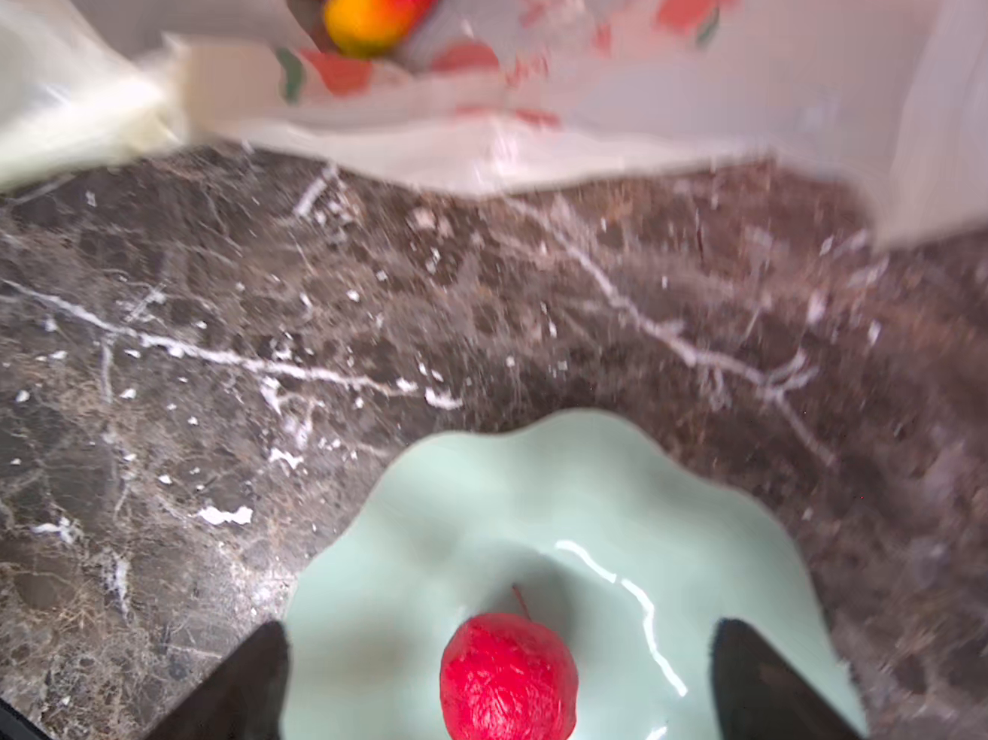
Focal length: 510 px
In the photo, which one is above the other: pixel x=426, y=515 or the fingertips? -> pixel x=426, y=515
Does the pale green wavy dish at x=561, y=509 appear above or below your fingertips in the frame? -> above
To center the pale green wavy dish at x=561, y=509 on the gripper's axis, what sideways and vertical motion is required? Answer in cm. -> right by 2.8 cm / down by 7.5 cm
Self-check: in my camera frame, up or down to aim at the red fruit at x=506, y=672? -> down
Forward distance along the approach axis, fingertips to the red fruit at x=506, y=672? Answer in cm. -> 6.3 cm
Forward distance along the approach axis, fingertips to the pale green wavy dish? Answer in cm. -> 11.6 cm
